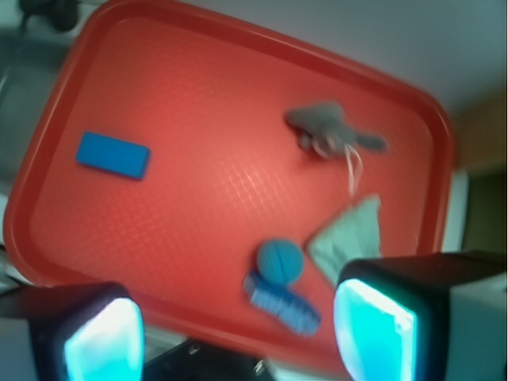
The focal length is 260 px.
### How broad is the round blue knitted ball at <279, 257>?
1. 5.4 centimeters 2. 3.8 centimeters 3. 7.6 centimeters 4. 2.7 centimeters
2

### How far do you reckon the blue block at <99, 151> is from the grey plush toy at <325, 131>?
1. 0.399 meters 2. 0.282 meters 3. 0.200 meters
3

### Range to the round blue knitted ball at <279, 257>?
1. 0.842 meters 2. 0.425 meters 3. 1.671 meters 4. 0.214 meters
4

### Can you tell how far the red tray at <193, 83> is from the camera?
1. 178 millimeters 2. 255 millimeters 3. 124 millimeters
2

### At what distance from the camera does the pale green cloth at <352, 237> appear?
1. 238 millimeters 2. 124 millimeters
1

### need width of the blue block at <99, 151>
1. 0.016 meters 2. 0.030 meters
2

